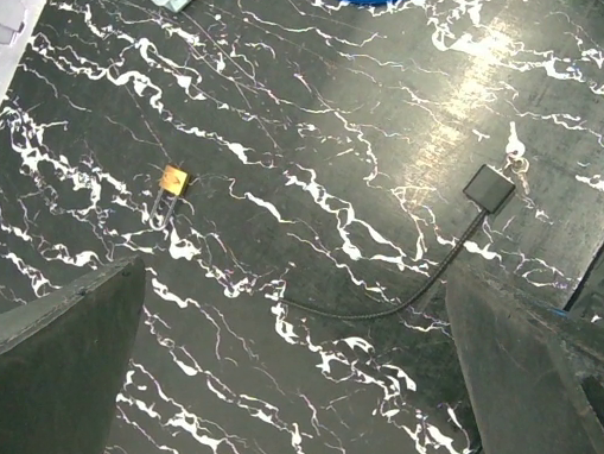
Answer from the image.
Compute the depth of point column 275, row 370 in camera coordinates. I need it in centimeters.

52.7 cm

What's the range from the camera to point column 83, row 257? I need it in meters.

0.618 m

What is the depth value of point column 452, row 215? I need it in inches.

18.4 in

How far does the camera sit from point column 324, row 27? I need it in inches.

20.3 in

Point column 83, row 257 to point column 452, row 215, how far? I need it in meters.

0.430 m

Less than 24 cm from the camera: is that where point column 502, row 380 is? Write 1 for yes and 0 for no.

1

